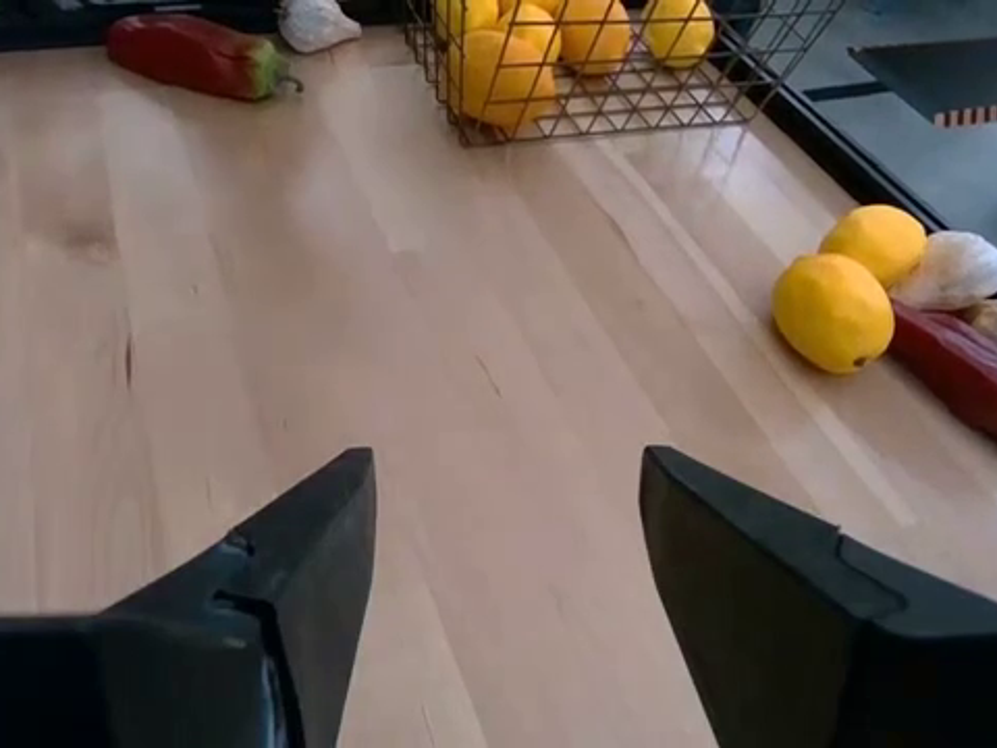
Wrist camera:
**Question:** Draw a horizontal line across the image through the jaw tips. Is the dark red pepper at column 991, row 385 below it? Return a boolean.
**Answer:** false

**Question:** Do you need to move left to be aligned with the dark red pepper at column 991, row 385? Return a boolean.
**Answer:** false

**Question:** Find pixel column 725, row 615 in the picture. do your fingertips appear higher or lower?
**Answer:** higher

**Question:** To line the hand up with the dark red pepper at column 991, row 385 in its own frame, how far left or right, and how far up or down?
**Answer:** 10.8 inches to the right and 2.8 inches down

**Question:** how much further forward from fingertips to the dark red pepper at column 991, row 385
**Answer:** 8.7 inches

